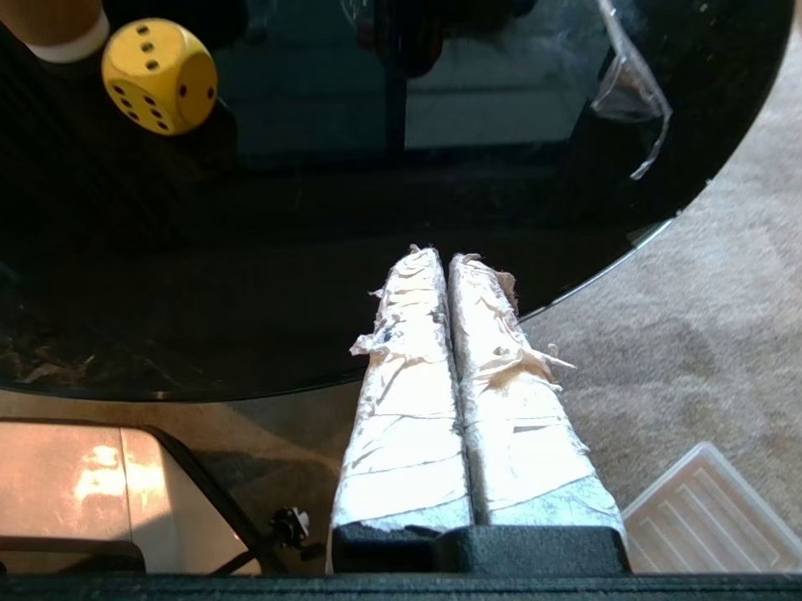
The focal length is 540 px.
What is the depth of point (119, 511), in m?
0.444
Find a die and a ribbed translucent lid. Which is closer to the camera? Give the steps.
Die: at (159, 76), depth: about 30.9 cm
Ribbed translucent lid: at (714, 512), depth: about 66.4 cm
Depths: 30.9 < 66.4
Closer: die
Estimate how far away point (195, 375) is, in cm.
29.5
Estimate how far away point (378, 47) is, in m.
0.382
